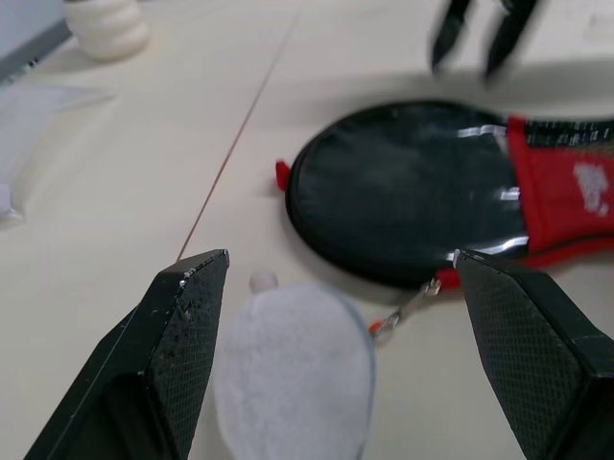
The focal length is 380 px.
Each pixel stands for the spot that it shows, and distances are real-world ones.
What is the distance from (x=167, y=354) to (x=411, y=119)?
287 mm

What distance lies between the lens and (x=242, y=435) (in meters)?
0.13

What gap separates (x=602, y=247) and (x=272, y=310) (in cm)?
18.4

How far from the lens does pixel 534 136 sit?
267mm

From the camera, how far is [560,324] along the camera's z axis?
0.207 feet

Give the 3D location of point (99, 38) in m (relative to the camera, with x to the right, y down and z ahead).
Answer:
(-0.275, -0.261, 0.499)

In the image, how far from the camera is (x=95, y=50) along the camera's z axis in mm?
510

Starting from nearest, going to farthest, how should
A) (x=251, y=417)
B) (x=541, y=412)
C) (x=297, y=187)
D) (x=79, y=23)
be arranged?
1. (x=541, y=412)
2. (x=251, y=417)
3. (x=297, y=187)
4. (x=79, y=23)

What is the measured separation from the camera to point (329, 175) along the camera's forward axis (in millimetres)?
276

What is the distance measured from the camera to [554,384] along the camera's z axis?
0.204 feet

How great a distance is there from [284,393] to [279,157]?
21.5cm

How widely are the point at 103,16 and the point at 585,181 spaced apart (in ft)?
1.84

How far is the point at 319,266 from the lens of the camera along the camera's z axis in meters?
0.24

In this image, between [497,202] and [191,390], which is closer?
[191,390]

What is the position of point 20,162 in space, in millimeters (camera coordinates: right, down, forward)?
(-252, -63, 331)

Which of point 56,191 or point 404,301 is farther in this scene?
point 56,191

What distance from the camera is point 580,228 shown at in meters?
0.21

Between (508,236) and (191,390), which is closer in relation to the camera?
(191,390)

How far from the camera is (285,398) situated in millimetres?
137

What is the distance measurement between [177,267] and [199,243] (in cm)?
18.8

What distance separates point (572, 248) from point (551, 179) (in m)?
0.05

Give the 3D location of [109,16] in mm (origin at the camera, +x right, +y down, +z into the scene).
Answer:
(-255, -283, 487)

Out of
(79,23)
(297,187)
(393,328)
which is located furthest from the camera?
(79,23)
